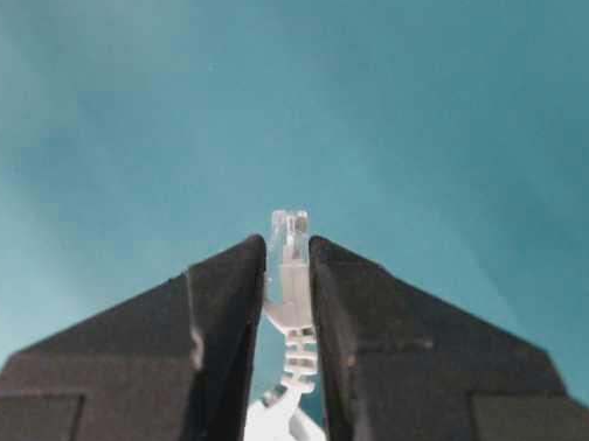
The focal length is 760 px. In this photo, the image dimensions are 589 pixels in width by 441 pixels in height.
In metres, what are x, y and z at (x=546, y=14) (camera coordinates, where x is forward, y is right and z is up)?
(0.239, 0.079, 0.065)

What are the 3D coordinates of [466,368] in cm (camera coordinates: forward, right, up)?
(8.1, 1.8, -1.6)

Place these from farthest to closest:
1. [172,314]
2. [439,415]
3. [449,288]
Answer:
[449,288], [172,314], [439,415]

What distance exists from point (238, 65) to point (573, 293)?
12.8 centimetres

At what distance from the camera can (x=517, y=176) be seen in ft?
0.775

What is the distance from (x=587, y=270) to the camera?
0.232 m

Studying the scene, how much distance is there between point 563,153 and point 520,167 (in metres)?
0.014

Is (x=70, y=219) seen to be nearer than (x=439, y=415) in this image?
No

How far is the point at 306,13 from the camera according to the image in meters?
0.248

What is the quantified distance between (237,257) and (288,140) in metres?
0.124

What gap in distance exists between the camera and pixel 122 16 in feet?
0.833

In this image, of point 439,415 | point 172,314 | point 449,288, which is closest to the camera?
point 439,415

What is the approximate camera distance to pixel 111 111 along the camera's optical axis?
0.252 m

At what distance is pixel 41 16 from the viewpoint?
0.257 m

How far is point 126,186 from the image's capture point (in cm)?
24.9

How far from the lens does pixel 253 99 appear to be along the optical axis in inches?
9.74

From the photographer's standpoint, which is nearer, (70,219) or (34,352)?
(34,352)

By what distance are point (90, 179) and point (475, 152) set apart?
0.409 ft

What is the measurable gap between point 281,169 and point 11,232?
9.3 cm

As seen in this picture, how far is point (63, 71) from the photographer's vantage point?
25.5 centimetres

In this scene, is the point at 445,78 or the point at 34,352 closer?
the point at 34,352

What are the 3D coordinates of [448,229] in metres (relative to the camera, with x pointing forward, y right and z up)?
(0.237, 0.048, -0.003)
